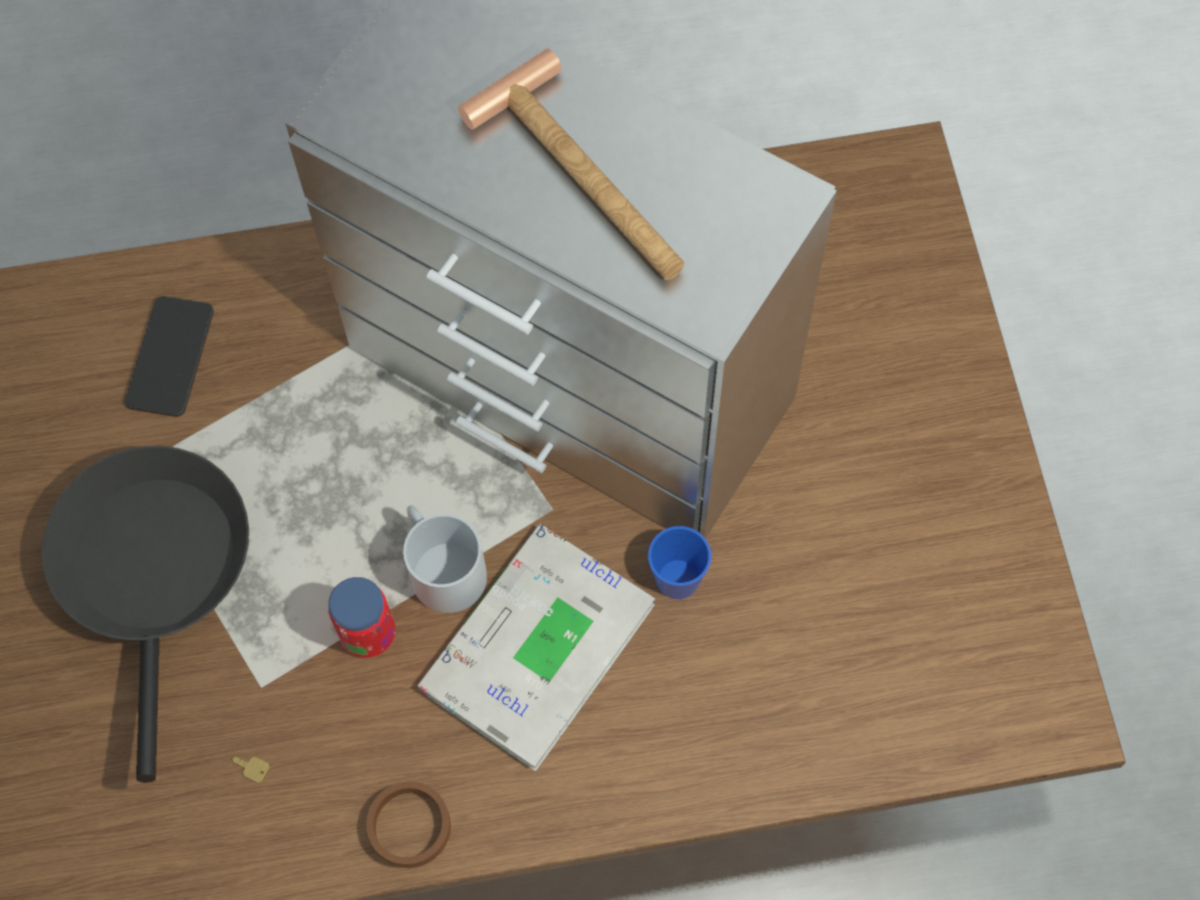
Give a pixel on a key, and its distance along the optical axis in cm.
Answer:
(253, 768), 211.9 cm

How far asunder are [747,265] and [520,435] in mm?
508

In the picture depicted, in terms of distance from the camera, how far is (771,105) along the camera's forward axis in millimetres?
3275

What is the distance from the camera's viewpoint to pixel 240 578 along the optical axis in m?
2.211

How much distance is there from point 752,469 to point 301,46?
1484mm

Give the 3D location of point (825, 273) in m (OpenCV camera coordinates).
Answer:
(0.282, -0.221, 2.361)

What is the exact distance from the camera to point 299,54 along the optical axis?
10.917 feet

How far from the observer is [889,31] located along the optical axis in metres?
3.332

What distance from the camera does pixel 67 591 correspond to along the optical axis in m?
2.179

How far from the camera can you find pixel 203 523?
2.234 m

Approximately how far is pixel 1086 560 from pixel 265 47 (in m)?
1.659

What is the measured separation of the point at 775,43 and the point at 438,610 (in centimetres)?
153.4

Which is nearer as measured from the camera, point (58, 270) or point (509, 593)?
point (509, 593)

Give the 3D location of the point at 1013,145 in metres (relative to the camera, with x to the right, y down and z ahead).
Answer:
(0.709, -0.522, 3.237)

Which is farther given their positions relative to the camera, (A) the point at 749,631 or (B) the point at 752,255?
(A) the point at 749,631

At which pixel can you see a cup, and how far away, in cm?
(679,561), 220.9 cm

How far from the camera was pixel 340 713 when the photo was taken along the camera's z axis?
2146 millimetres

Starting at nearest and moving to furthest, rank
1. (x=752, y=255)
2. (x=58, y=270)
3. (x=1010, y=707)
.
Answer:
(x=752, y=255) < (x=1010, y=707) < (x=58, y=270)

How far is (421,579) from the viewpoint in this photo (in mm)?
2110
